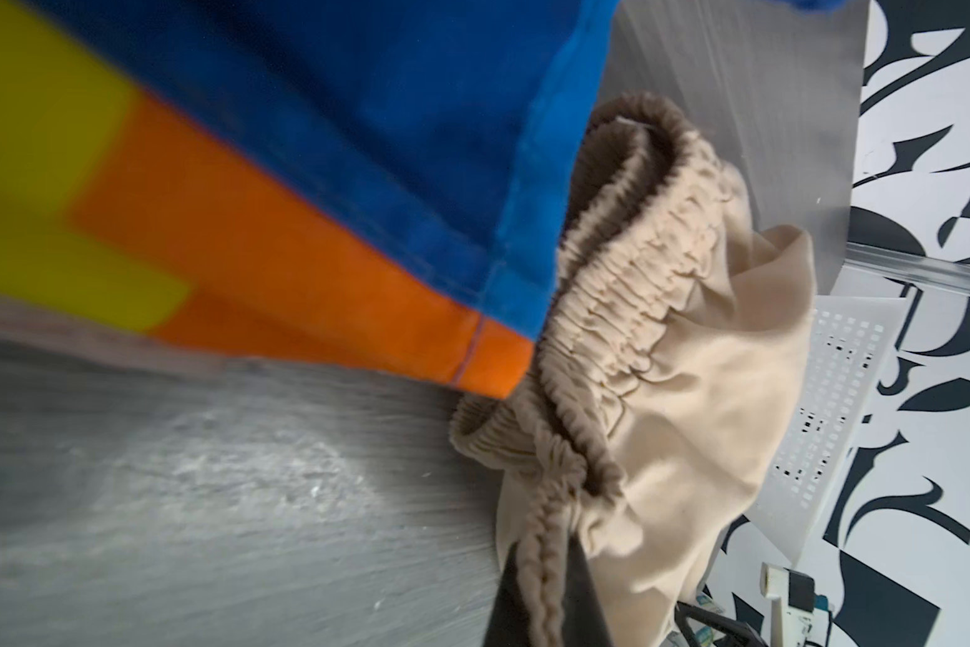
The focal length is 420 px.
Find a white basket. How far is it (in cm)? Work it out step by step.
Pixel: (857, 324)
Edge pixels: (781, 552), (864, 297)
Size in pixels = √((864 − 781)² + (552 − 297)²) = 268 px
True size ≈ 29.1 cm
Distance = focal length × true size ÷ size in pixels = 420 × 29.1 ÷ 268 = 45.6 cm
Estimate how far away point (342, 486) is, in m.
0.118
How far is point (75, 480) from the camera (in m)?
0.076
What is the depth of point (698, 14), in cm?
17.3
